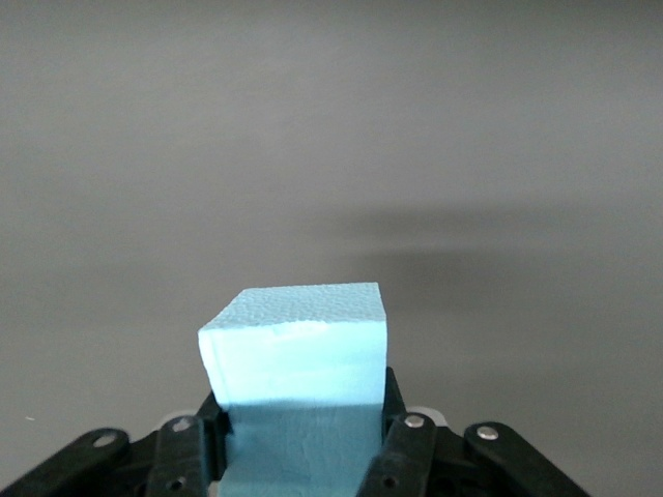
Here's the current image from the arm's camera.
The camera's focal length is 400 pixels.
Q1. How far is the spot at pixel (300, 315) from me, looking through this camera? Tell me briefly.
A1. Close to 13.6 cm.

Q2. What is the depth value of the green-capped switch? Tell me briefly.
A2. I don't see a green-capped switch.

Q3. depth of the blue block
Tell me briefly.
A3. Somewhere near 12.9 cm.

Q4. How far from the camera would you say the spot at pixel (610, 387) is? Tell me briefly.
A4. About 49.8 cm from the camera.

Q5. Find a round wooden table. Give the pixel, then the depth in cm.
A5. I can't see the round wooden table here.

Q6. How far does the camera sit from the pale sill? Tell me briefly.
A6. I can't tell, because I don't see any pale sill.

